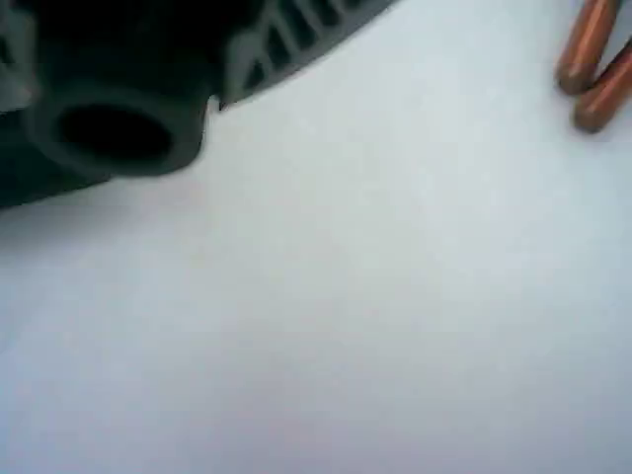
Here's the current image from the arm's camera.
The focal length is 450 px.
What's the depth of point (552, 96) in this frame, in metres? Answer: 0.195
